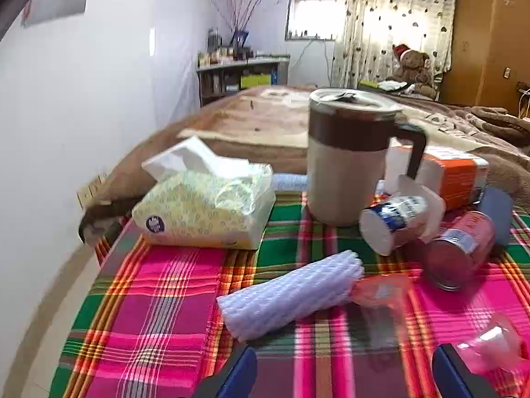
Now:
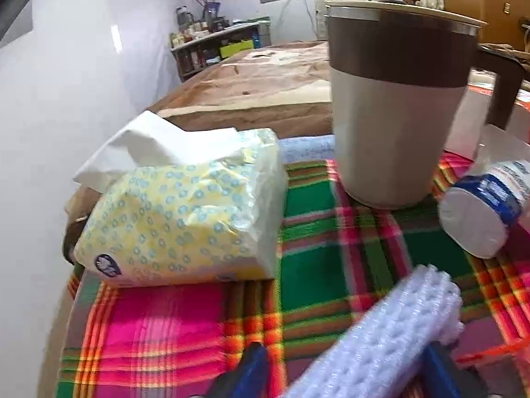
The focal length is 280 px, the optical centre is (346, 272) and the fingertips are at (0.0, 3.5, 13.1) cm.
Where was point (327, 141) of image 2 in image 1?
[305, 179]
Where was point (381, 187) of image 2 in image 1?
[332, 212]
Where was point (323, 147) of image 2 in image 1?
[302, 183]
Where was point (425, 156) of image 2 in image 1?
[358, 194]
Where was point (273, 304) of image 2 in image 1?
[252, 262]
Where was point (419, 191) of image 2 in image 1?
[353, 214]
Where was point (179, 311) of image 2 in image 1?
[195, 260]
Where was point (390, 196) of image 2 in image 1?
[337, 217]
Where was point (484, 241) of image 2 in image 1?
[381, 242]
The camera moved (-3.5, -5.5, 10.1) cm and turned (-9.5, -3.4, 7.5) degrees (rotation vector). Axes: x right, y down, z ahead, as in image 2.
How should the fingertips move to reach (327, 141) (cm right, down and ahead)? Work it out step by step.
Match in image 1: (305, 179)
Lens distortion: too large to triangulate
Estimated depth ≈ 23.0 cm
Right of the camera ≈ -1.7 cm
Down from the camera ≈ -11.6 cm
From the fingertips = (right, down, depth) − fingertips = (-1.7, -11.6, 23.0) − (0.0, 3.5, 13.1) = (-1.7, -15.1, 9.9) cm
If I closed now, would that point be between the fingertips? no
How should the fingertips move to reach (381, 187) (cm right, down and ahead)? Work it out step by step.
Match in image 1: (332, 212)
Lens distortion: too large to triangulate
Estimated depth ≈ 16.8 cm
Right of the camera ≈ 2.2 cm
Down from the camera ≈ -5.3 cm
From the fingertips = (right, down, depth) − fingertips = (2.2, -5.3, 16.8) − (0.0, 3.5, 13.1) = (2.2, -8.8, 3.7) cm
If I closed now, would that point be between the fingertips? no
